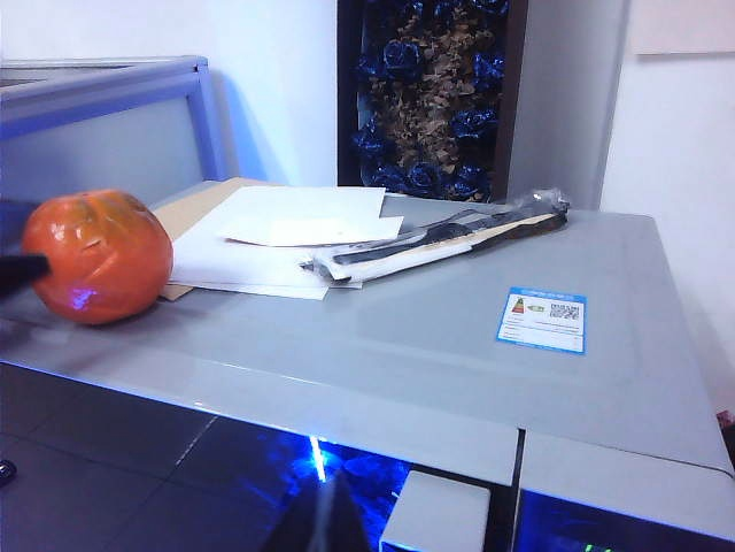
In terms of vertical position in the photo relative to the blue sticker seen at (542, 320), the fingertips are further down.
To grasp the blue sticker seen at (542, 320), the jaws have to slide right.
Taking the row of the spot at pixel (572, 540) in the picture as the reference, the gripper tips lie above it.
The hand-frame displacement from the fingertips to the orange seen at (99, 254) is 137 millimeters to the left, 52 millimeters down and 173 millimeters forward.
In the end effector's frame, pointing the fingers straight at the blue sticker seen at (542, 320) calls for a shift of 101 millimeters to the right and 95 millimeters down.
